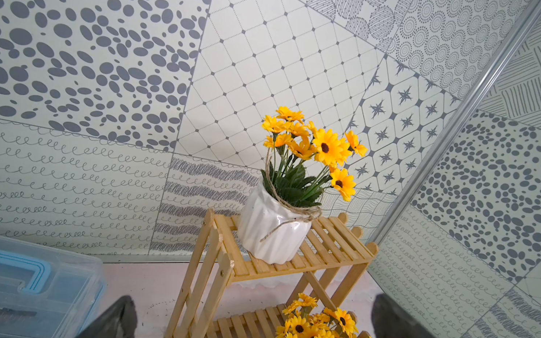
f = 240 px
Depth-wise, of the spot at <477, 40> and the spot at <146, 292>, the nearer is the spot at <146, 292>.
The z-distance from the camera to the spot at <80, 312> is 34.1 cm.
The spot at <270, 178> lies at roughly 30.2 cm from the camera.
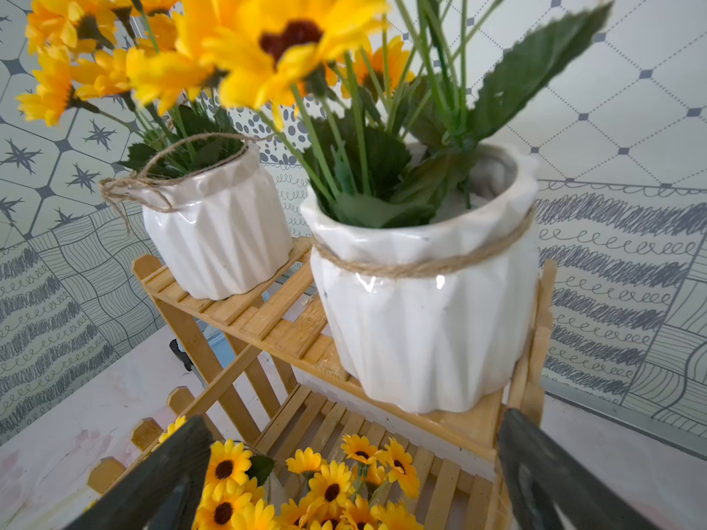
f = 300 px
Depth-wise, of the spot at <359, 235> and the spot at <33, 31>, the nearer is the spot at <359, 235>.
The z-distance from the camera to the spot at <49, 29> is 12.9 cm.
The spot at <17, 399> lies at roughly 52.5 cm from the camera.
